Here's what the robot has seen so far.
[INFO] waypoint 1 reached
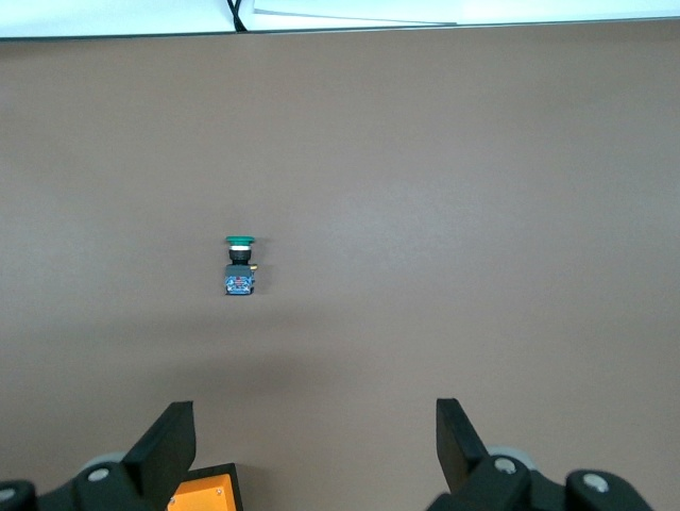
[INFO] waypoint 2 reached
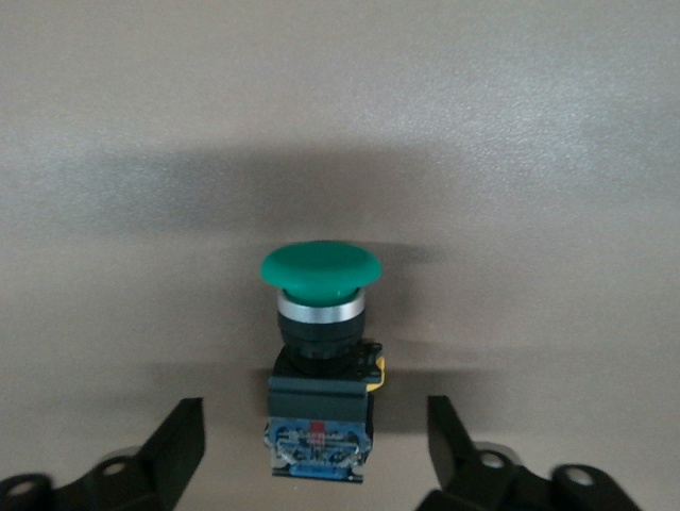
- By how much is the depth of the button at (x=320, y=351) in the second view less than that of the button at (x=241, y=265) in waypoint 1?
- 41.5 cm
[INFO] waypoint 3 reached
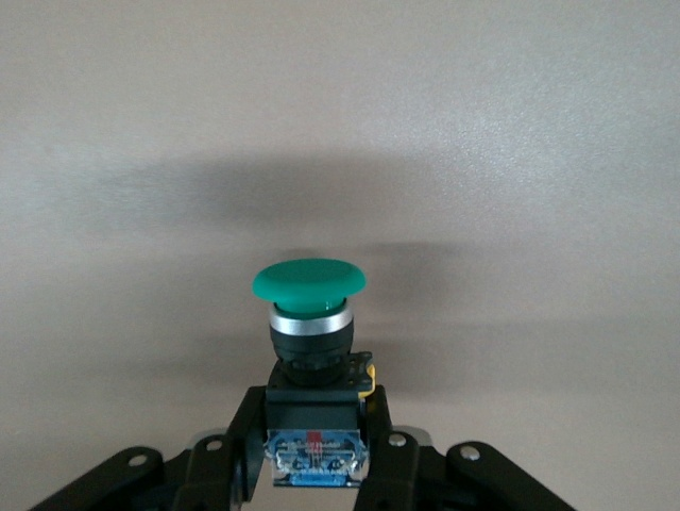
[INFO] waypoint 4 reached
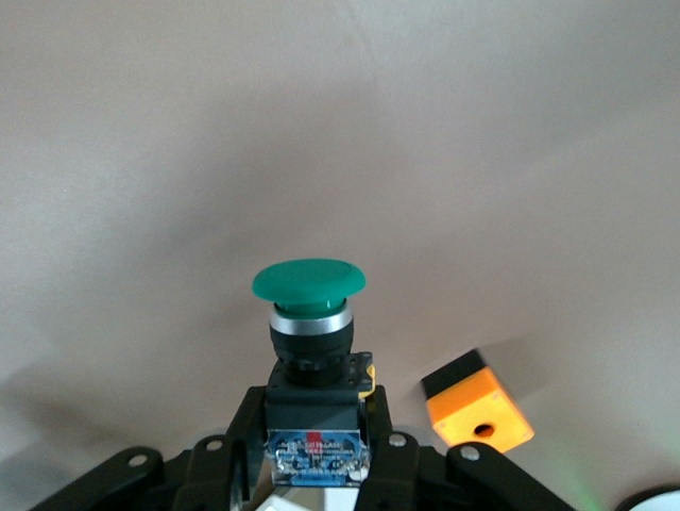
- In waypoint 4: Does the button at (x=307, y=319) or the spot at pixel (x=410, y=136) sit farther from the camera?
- The spot at pixel (x=410, y=136)
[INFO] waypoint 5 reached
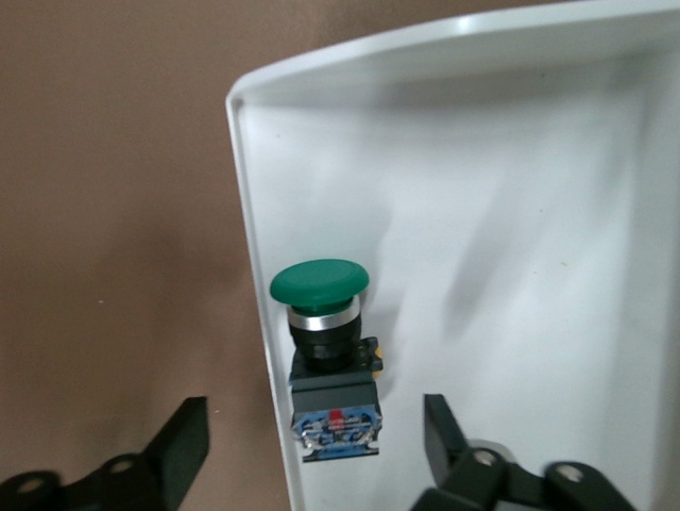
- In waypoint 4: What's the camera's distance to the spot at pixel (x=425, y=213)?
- ~36.8 cm
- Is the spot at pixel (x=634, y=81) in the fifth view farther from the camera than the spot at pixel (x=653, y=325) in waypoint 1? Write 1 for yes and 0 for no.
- 0
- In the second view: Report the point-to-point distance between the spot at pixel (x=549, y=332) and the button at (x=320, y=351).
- ~8.5 cm
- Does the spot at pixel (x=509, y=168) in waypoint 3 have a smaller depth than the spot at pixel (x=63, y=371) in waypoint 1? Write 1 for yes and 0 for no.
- 1
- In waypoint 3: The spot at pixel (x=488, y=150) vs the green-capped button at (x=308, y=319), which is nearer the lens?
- The green-capped button at (x=308, y=319)
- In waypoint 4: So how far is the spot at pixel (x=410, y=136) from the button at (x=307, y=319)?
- ~24.4 cm
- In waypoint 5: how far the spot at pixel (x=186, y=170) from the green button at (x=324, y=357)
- ~15.1 cm
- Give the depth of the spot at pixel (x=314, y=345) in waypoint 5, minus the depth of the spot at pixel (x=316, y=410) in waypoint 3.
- 3.2 cm
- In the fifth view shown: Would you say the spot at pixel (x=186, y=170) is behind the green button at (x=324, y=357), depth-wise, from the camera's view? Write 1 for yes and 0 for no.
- 1
